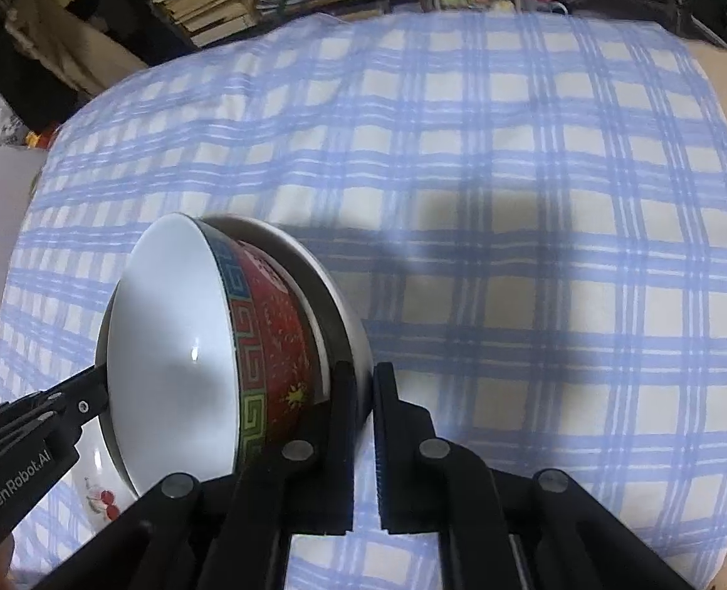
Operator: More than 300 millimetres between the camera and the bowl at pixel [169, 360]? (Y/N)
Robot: N
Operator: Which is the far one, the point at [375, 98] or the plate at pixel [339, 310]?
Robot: the point at [375, 98]
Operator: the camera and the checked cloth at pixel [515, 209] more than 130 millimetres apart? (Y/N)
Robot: Y
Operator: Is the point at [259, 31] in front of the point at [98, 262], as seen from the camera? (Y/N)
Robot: N
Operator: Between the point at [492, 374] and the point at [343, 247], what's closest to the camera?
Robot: the point at [492, 374]
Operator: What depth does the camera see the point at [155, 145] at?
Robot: 335 millimetres
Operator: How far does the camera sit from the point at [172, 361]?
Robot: 158 millimetres
